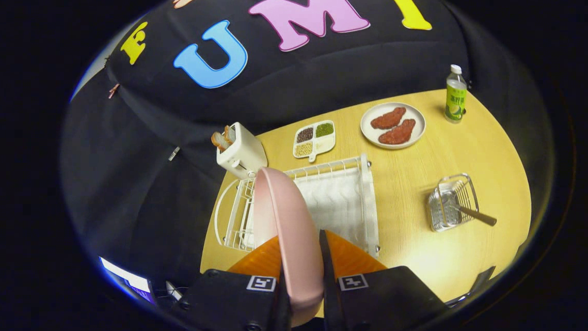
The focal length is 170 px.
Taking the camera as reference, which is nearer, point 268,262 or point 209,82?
point 268,262

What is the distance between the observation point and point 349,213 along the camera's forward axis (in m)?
0.359

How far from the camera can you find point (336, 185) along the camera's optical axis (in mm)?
420

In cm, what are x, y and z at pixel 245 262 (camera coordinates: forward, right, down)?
(8.6, -3.2, 6.9)

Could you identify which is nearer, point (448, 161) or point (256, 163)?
point (448, 161)

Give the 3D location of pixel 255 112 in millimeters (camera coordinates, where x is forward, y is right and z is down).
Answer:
(727, -180, -274)

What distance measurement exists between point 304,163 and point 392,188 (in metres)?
0.282

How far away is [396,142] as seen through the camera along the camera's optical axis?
38.9 cm

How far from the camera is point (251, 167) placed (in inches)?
22.17

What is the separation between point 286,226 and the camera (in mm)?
96

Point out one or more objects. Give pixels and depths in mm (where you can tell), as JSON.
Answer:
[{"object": "bottle", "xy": [456, 95]}, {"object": "white dish rack", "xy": [334, 200], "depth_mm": 399}, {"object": "pink plate", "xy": [289, 230], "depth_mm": 95}, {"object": "white toaster", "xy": [241, 153], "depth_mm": 519}, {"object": "wire basket", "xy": [450, 203]}, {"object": "spoon", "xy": [472, 213]}]

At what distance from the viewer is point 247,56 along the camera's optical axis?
491 mm

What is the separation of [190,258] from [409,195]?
1.070m

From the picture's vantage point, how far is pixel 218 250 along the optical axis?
50.9 cm

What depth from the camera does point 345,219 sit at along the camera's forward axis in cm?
35.6

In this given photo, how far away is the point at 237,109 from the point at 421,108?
0.753 m

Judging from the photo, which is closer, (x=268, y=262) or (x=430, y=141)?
(x=268, y=262)

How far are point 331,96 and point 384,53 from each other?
308 mm
